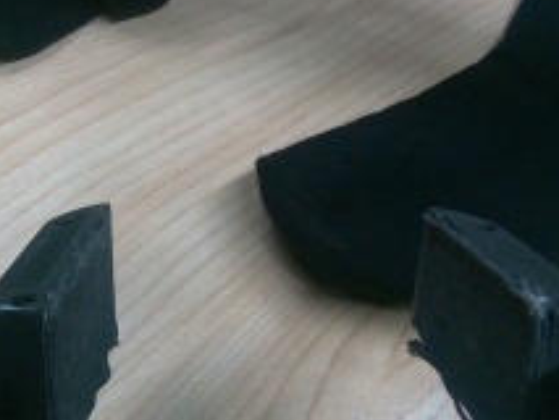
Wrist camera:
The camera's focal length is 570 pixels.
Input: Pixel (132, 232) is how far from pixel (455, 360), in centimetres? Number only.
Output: 8.8
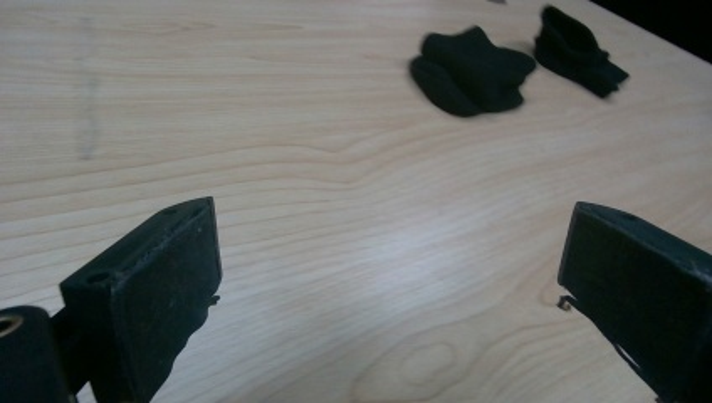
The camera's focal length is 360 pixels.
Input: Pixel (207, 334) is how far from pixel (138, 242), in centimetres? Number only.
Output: 6.9
